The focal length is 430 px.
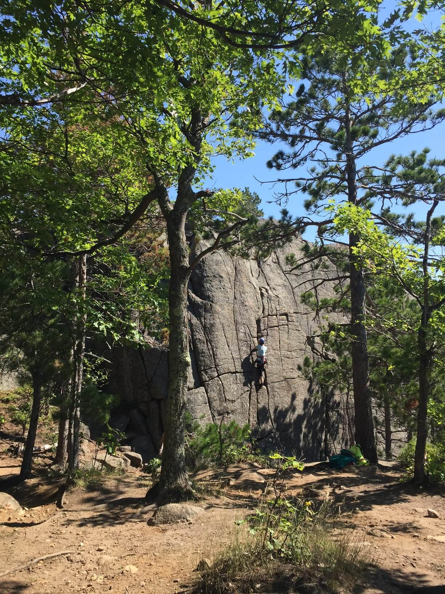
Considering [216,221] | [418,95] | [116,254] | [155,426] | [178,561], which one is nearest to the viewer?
[178,561]

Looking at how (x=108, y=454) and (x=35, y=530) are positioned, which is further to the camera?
(x=108, y=454)

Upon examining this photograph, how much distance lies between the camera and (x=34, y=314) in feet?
30.7

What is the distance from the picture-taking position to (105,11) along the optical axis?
460 centimetres

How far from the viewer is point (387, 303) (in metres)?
14.0

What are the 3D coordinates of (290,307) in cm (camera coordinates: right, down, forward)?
(307, 47, 1933)

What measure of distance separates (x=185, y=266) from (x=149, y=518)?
4.07 metres

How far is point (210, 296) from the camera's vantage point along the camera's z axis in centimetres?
1644

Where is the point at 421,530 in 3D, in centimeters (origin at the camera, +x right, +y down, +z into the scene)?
(265, 310, 570)

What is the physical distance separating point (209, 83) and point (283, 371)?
12.9 metres

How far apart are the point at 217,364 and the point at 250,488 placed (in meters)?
7.50

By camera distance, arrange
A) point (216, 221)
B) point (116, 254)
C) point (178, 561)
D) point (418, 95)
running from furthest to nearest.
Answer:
point (216, 221)
point (116, 254)
point (418, 95)
point (178, 561)

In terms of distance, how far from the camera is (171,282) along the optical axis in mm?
7734

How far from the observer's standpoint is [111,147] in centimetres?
889

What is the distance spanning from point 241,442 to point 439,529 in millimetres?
7795

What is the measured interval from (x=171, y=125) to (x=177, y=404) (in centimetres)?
445

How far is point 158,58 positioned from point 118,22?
65 centimetres

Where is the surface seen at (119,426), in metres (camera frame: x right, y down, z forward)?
(-3.49, 4.35, 14.46)

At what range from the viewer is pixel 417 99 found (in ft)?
26.5

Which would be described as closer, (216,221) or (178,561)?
(178,561)

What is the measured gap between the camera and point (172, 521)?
599 cm

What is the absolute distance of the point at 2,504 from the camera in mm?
7195

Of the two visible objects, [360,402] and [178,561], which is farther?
[360,402]
